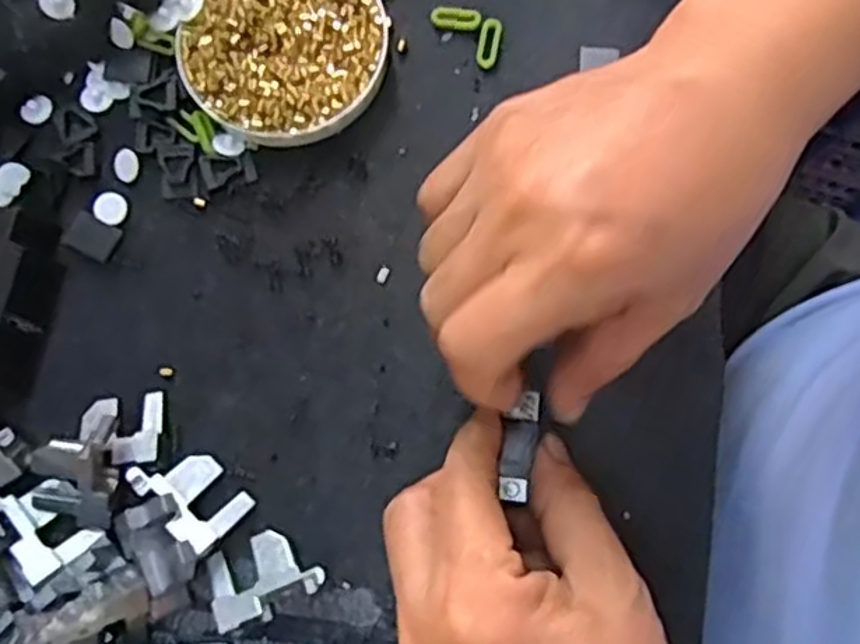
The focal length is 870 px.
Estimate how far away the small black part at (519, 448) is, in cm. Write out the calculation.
Opposite edges: (527, 390), (511, 505)
Actual size ≈ 3.6 cm
Apparent size = √((527 − 511)² + (505 − 390)²) = 116 px
Distance from the camera = focal length × actual size ÷ apparent size = 870 × 3.6 ÷ 116 = 27.0 cm
